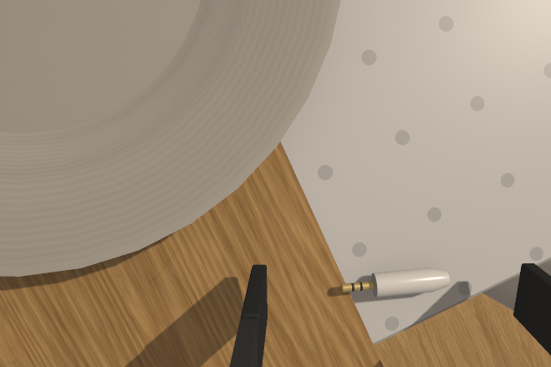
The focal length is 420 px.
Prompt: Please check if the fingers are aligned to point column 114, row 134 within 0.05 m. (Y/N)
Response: N

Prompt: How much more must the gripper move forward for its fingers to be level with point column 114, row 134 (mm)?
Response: roughly 13 mm

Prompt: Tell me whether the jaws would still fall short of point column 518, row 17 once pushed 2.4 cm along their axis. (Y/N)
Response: Y

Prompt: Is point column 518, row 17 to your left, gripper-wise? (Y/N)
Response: N

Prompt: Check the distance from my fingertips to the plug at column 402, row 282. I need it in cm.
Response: roughly 0.7 cm

